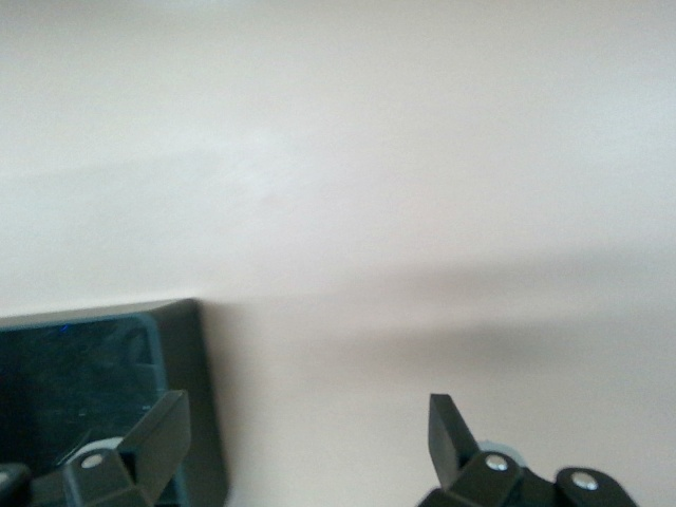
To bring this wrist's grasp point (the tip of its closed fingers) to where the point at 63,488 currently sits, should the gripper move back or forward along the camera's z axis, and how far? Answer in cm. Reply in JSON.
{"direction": "back", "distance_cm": 6.5}

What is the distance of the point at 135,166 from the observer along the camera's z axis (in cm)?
40.9

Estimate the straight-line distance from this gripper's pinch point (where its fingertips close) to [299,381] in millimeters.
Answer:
258

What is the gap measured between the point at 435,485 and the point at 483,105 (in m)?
0.369

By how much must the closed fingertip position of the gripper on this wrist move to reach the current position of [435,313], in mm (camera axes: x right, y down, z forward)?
(101, -4, 226)

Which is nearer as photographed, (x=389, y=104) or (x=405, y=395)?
(x=389, y=104)

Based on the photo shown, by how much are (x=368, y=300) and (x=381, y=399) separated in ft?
0.330

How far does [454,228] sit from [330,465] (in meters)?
0.269

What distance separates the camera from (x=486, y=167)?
37.2cm

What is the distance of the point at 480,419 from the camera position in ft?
1.295

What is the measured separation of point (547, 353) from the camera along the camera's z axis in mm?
382

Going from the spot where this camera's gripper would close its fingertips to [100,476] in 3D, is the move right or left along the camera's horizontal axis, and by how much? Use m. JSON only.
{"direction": "left", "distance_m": 0.048}

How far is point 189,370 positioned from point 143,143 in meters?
0.228

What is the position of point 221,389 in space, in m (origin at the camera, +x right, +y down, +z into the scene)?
(-0.123, 0.139, 0.421)

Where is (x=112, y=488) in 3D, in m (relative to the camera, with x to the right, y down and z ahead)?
(-0.054, 0.055, 0.095)

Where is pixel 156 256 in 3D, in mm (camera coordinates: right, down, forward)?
(-187, 1, 415)

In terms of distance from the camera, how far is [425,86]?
0.371 m

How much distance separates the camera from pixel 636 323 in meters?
0.371

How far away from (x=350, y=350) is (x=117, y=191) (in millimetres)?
284

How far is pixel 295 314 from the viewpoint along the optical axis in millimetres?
405

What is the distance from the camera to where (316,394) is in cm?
41.1

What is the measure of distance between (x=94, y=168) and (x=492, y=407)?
463mm

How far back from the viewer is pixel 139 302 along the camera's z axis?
16.57 inches

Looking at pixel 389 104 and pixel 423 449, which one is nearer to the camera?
pixel 389 104
